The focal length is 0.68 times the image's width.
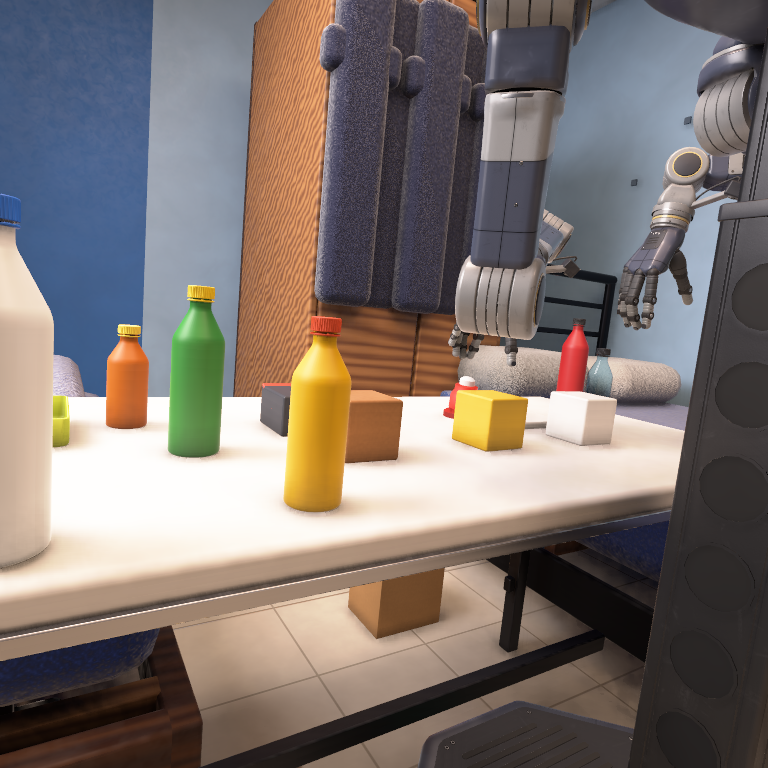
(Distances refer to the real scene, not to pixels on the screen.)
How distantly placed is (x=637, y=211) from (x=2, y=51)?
2.950 metres

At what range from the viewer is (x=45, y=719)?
2.796 feet

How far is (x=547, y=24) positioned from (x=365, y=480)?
19.43 inches

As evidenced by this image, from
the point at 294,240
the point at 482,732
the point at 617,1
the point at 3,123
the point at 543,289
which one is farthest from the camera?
the point at 617,1

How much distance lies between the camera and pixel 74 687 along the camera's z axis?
84.4cm

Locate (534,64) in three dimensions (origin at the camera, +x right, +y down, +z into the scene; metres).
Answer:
(0.146, -0.310, 0.519)

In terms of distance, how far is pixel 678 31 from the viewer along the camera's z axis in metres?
2.608

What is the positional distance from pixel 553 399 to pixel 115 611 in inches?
29.88

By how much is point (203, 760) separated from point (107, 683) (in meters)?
0.341

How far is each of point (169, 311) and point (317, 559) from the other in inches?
96.40

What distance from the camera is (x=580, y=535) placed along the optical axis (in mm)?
607

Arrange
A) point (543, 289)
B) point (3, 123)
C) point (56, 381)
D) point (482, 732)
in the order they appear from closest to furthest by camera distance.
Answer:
point (543, 289)
point (482, 732)
point (56, 381)
point (3, 123)

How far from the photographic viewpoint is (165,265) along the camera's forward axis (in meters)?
2.578

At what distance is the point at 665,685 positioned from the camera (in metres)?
0.546

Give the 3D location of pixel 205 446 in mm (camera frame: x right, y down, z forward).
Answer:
(-210, 73, 629)

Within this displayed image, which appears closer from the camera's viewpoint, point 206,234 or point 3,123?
point 3,123

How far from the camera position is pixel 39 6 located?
2181 millimetres

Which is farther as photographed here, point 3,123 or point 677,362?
point 677,362

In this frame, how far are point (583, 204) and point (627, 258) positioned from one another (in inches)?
18.18

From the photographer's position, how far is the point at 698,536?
1.705 ft

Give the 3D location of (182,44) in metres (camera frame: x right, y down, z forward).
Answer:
(-0.928, -1.564, 2.465)

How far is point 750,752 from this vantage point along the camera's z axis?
0.480 metres

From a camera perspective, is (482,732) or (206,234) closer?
(482,732)
